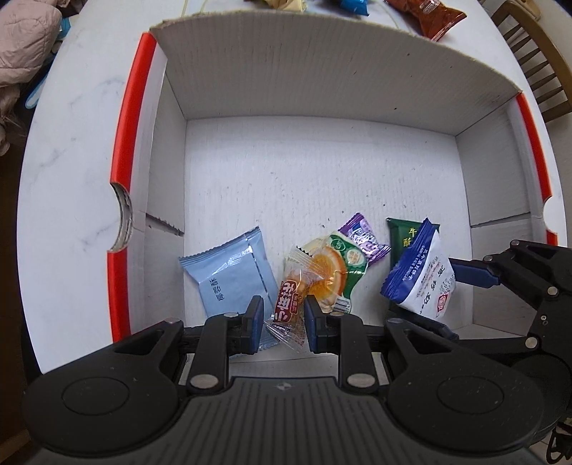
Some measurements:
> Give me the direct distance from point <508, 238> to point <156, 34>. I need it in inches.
12
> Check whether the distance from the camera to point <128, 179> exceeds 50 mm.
yes
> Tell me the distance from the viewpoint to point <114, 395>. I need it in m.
0.05
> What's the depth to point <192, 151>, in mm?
203
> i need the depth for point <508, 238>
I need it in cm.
17
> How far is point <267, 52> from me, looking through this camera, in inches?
5
